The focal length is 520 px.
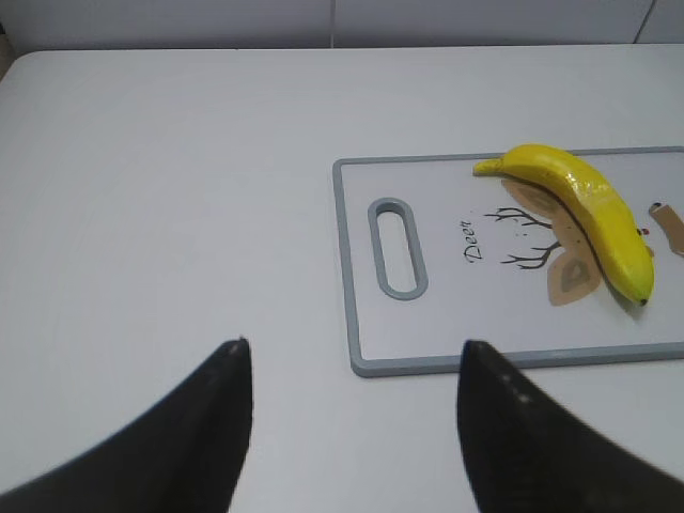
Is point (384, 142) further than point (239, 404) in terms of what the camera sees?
Yes

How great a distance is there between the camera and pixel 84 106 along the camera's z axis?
585mm

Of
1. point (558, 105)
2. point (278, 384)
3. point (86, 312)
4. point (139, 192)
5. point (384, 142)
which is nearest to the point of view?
point (278, 384)

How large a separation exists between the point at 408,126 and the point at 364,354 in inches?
10.98

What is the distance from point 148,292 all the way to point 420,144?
0.299 metres

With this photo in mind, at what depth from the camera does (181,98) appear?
1.949ft

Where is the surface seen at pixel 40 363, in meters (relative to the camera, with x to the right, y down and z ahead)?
(-0.218, 0.088, 0.380)

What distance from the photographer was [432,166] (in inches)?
20.30

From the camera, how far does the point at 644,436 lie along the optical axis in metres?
0.347

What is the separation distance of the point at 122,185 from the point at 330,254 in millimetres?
217

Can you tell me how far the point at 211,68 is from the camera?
63.6 centimetres

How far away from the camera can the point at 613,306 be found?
409 millimetres

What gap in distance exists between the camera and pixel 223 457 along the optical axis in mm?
98

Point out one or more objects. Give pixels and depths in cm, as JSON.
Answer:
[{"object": "board", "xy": [353, 267], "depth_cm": 43.3}]

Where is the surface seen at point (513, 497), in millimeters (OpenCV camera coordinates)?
(27, 42, 86)

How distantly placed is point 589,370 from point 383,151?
0.911 ft

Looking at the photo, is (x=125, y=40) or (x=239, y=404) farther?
(x=125, y=40)

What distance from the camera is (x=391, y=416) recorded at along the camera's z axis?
35.5 centimetres
